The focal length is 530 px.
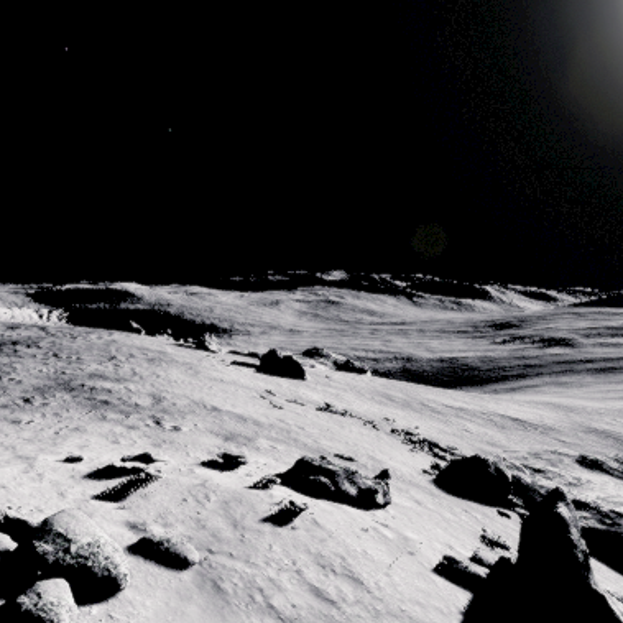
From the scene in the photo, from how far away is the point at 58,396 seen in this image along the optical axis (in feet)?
95.4

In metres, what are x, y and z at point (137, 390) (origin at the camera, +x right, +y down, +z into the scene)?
(-10.35, 4.87, 32.53)

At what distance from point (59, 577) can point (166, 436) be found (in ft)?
45.8

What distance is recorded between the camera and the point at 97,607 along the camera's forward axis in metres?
7.86

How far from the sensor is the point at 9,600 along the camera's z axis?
7.59m

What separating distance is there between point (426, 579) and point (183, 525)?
5.40m

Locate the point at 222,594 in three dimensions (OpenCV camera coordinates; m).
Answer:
(-1.44, 4.73, 8.86)

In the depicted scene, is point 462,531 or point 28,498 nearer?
point 28,498

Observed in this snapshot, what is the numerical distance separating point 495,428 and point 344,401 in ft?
50.1

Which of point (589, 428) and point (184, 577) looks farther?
point (589, 428)

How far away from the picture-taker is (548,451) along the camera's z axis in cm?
3849

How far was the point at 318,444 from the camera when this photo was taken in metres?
26.0

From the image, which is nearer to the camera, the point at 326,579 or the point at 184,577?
the point at 184,577

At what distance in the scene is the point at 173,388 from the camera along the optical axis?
34.6 m

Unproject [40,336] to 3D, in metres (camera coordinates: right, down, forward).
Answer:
(-30.67, 3.03, 62.43)

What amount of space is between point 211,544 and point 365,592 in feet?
10.4

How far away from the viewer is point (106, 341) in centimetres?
5884

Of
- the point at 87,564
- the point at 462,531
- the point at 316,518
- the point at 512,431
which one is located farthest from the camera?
the point at 512,431

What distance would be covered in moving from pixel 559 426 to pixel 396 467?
3752 centimetres

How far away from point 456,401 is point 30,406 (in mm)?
48126

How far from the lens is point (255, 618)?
845 centimetres

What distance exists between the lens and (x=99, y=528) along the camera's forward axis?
30.7ft

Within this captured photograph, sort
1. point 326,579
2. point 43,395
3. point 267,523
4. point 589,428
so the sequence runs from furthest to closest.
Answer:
point 589,428
point 43,395
point 267,523
point 326,579
